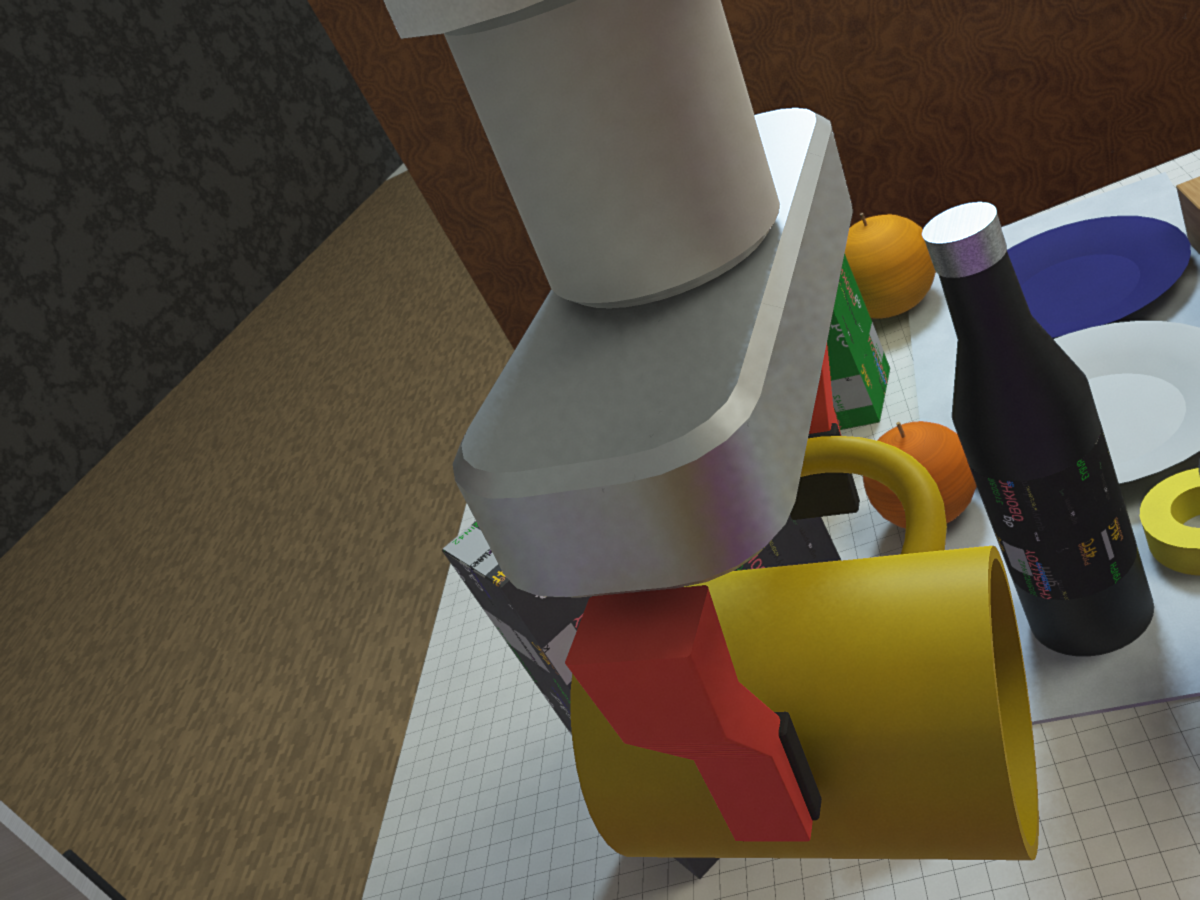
Taking the mug @ (855, 699) as the reference, the bottle @ (1036, 450) is farther away by 25 centimeters.
Taking the plate @ (1097, 269) as the reference, the surface at (100, 855) is farther away by 124 centimeters.
Taking the surface at (1124, 414) as the reference, the surface at (171, 478) is farther away by 277 centimeters.
Taking the surface at (1042, 491) as the reference, the surface at (1077, 32) is farther away by 54 centimeters.
